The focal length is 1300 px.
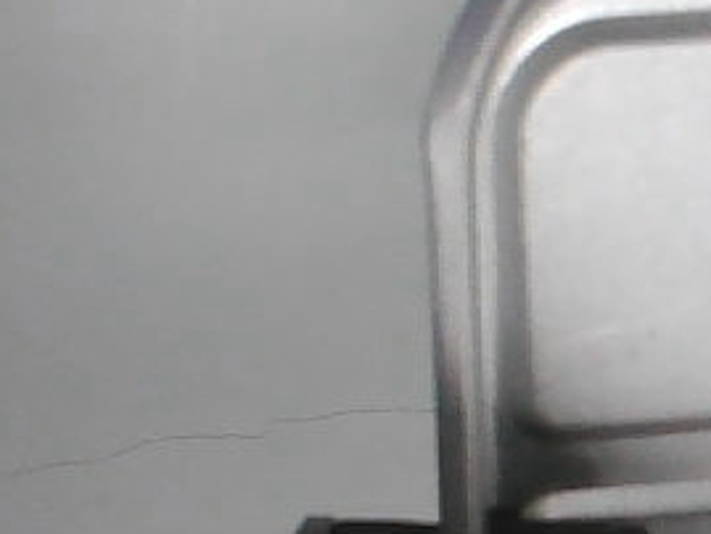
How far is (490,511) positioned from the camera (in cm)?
11.5

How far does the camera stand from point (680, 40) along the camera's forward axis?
12.0cm

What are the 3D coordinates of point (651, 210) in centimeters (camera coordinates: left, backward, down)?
(-2.8, -12.2, -0.5)

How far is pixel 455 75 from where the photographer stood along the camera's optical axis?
0.113m

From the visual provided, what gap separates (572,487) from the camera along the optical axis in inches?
4.83

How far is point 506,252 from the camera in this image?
12.0 centimetres

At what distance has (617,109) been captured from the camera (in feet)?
0.398

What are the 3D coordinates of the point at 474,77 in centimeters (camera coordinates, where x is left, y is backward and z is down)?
(-1.0, -11.3, -1.6)

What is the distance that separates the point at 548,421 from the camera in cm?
12.2

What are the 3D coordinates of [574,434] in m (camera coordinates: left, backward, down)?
(-0.021, -0.123, 0.016)

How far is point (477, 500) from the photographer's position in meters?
0.111

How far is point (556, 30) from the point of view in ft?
0.382
